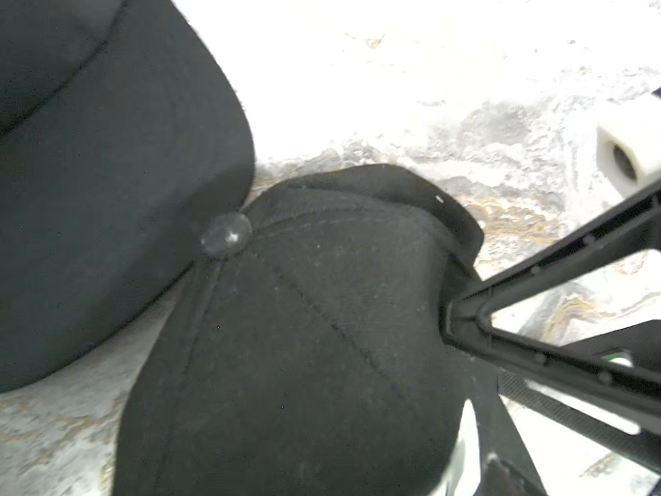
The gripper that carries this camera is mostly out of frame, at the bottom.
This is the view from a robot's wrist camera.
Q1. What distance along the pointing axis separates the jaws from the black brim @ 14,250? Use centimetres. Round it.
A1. 6 centimetres

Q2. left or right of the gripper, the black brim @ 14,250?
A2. Left

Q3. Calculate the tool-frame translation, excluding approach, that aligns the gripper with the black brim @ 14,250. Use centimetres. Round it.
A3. 12 centimetres left; 4 centimetres up

